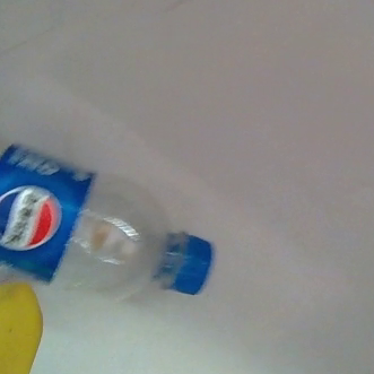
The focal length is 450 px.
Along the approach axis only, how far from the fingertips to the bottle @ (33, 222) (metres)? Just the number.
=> 0.086
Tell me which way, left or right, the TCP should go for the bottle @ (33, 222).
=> left
